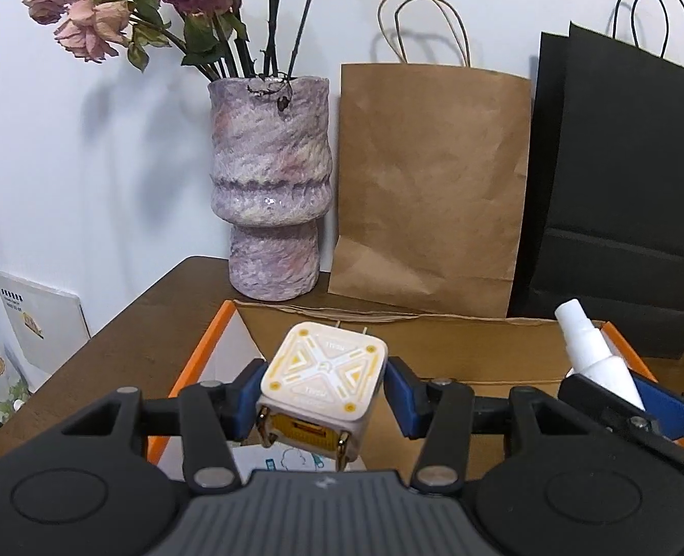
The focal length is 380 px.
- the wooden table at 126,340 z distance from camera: 34.1 cm
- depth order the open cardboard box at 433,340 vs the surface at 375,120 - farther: The surface at 375,120
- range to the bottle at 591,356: 14.2 cm
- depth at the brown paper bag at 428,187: 37.8 cm
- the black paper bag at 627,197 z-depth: 29.1 cm
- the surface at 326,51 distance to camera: 39.1 cm
